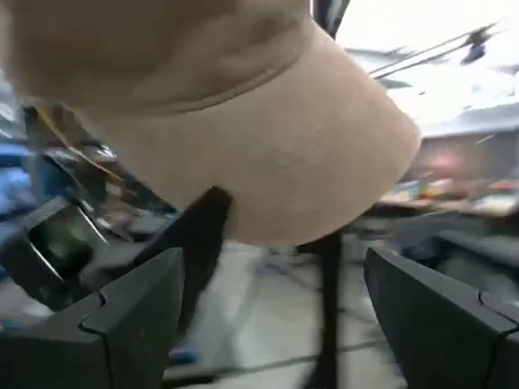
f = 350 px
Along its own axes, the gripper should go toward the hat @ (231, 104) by 1 cm to the left and 4 cm up.
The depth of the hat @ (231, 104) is 15 cm.
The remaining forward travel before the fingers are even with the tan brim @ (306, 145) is 6 cm.
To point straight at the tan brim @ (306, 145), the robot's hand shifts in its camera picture up.
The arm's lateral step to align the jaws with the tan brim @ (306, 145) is 2 cm to the right.
